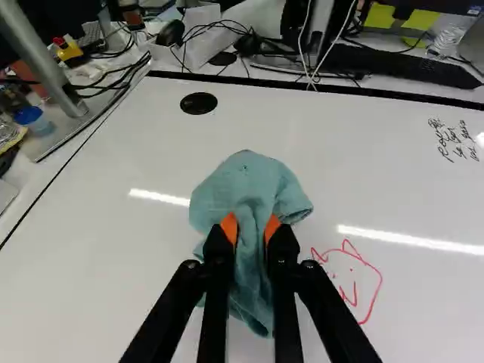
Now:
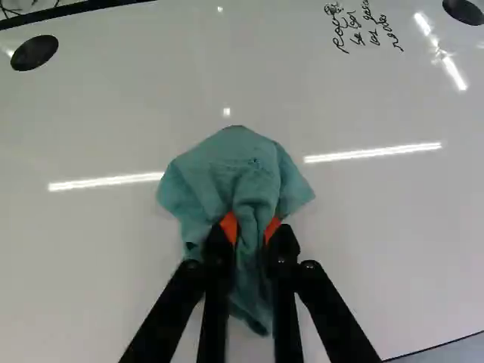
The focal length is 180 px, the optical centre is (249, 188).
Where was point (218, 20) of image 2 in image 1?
[340, 114]
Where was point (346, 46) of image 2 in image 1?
[450, 156]
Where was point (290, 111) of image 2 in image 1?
[407, 199]
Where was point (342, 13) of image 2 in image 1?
[443, 128]
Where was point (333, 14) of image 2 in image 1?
[436, 127]
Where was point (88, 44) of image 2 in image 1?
[241, 108]
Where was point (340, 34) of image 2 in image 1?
[444, 145]
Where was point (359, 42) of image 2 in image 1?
[461, 155]
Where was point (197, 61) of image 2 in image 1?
[324, 140]
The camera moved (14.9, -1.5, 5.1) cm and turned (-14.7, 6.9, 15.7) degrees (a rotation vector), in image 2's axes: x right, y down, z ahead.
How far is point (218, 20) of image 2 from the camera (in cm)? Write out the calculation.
Match in image 1: (340, 114)
Lens distortion: small
With the camera's turn undone = (340, 114) rotated by (14.7, -6.9, -15.7) degrees = (295, 35)
Shift in x = 295 - 218 = 77 px
Pixels from centre = 295 - 249 = 46 px
Depth = (focal length * move right - pixels from centre * move ahead) / shift = (180 * 14.9 - 46 * 5.1) / 77 = (2682 - 234.6) / 77 = 2447.4 / 77 = 31.8 cm
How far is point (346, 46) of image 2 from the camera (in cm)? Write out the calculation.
Match in image 1: (450, 156)
Lens distortion: too large to triangulate
Depth by eye: about 29.6 cm
